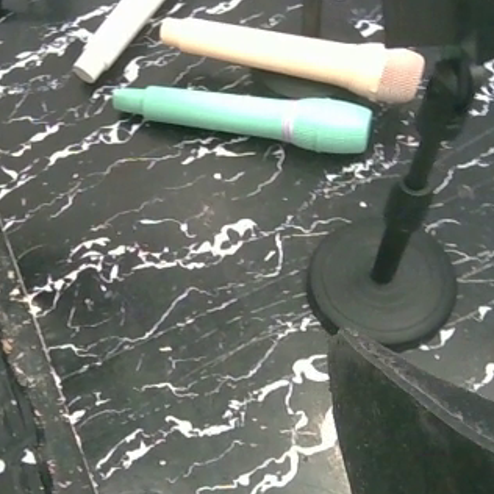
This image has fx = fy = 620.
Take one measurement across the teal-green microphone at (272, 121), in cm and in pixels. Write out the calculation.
Real size ≈ 23.0 cm
Opposite edges: (119, 110), (369, 129)
Size in pixels = √((369 - 119)² + (129 - 110)²) = 251 px
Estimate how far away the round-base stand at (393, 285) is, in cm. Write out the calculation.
Real size ≈ 10.6 cm
Opposite edges: (312, 262), (453, 302)
Size in pixels = √((453 - 312)² + (302 - 262)²) = 147 px
Distance from the camera = focal length · real size / size in pixels = 620 · 10.6 / 147 = 44.7 cm
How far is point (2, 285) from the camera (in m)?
0.55
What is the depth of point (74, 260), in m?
0.54
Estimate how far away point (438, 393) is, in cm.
10.0
